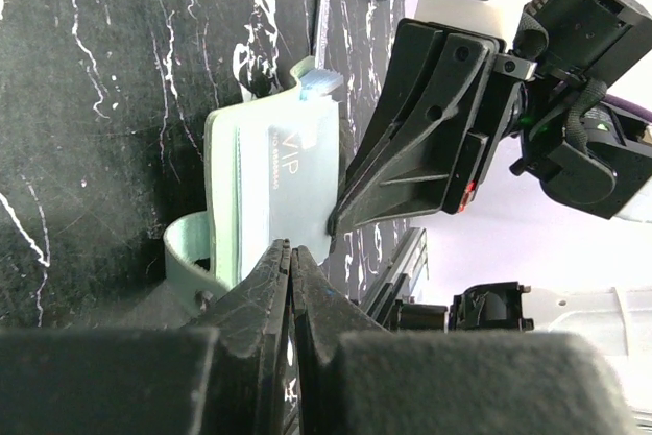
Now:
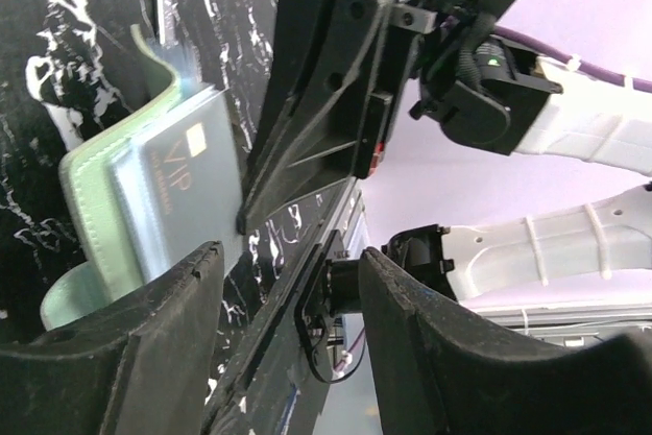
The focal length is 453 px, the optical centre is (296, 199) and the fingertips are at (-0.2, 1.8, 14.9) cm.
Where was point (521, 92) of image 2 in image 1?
[630, 157]
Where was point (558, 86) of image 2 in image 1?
out of view
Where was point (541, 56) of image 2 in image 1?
[651, 126]
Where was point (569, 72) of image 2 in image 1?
out of view
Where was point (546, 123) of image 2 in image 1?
out of view
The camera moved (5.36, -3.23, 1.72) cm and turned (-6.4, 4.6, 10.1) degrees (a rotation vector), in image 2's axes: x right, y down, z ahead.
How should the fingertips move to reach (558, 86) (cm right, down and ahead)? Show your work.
In image 1: out of view, so can't triangulate
Depth by eye ≈ 29.8 cm
Right of the camera ≈ 17.5 cm
Down from the camera ≈ -7.6 cm
From the fingertips = (right, down, depth) − fingertips = (17.5, -7.6, 29.8) − (-0.2, 1.8, 14.9) = (17.7, -9.4, 14.9) cm
Is that point where the fingertips would close? no
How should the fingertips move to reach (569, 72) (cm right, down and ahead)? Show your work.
In image 1: out of view, so can't triangulate
Depth by eye ≈ 30.8 cm
Right of the camera ≈ 18.8 cm
Down from the camera ≈ -8.8 cm
From the fingertips = (right, down, depth) − fingertips = (18.8, -8.8, 30.8) − (-0.2, 1.8, 14.9) = (19.0, -10.6, 15.9) cm
Is that point where the fingertips would close? no
